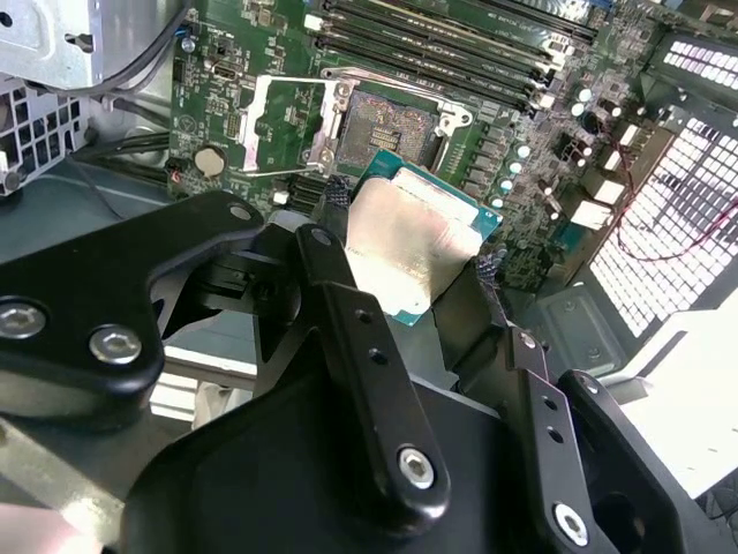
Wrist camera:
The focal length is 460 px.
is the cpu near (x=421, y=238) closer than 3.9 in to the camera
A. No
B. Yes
A.
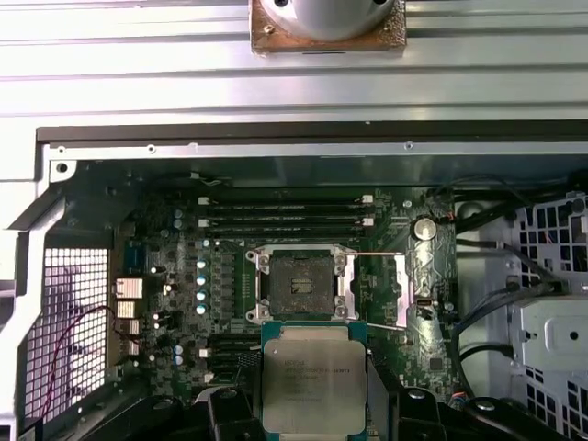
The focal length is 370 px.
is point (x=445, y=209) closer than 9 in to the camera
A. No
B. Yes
A.
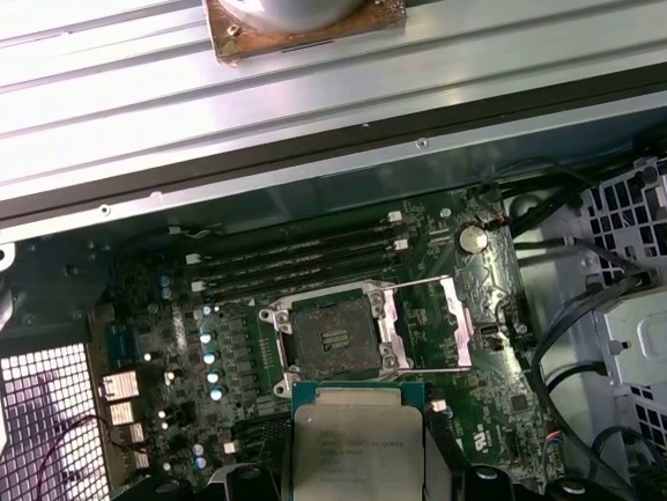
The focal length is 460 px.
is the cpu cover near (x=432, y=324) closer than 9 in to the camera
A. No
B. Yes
A.
